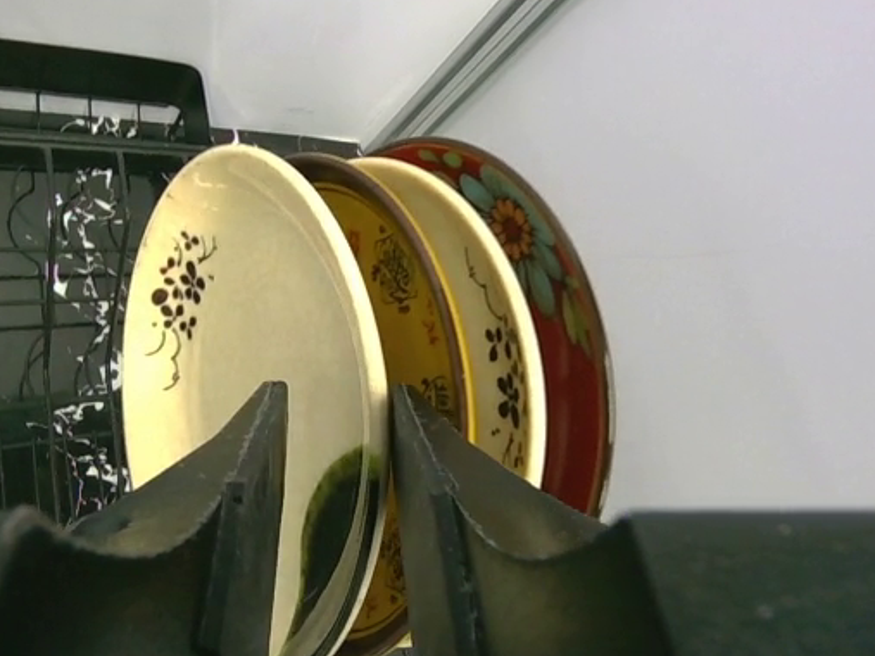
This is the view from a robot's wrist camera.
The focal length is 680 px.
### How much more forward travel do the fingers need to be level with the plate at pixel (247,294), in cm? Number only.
6

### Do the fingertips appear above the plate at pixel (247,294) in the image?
no

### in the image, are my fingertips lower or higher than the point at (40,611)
higher

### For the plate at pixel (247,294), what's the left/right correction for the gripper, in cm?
left by 3

